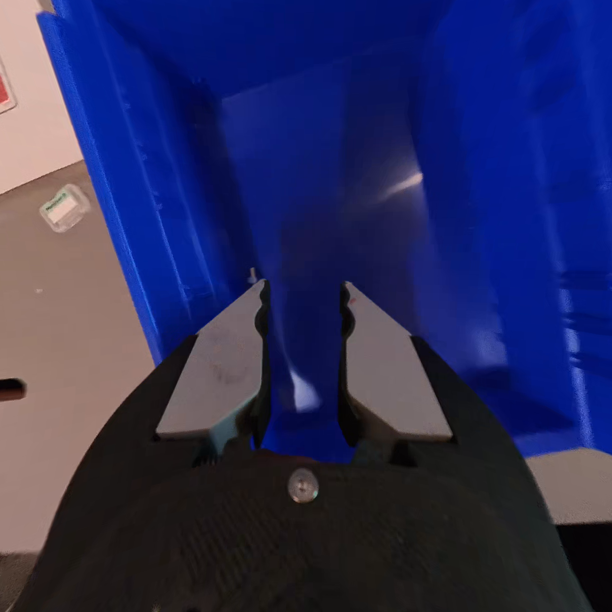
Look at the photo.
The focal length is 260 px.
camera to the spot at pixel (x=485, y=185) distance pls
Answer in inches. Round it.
7 inches

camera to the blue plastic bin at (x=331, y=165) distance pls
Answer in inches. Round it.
7 inches

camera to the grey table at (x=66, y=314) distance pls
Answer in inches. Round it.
8 inches

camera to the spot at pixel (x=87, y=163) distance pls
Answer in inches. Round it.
4 inches

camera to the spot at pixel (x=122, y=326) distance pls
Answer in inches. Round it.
8 inches

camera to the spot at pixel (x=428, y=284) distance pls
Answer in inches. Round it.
8 inches

